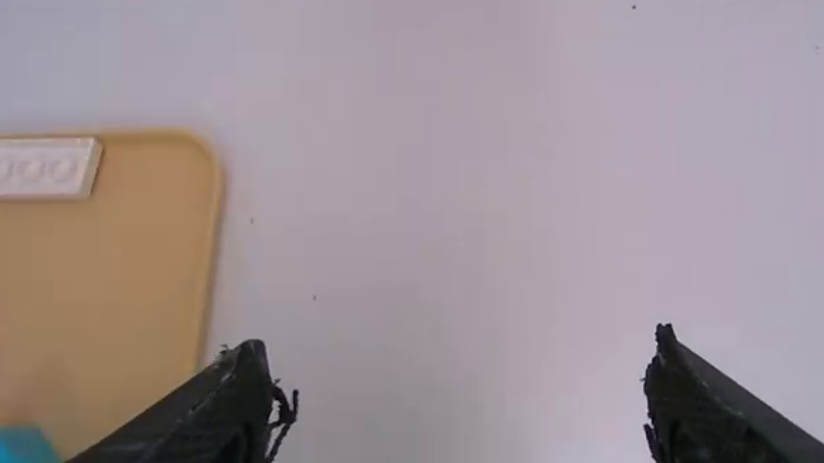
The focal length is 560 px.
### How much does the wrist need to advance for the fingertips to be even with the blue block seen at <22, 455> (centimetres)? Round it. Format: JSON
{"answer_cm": 8}

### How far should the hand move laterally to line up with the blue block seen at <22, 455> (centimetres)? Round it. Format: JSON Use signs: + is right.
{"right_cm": -17}

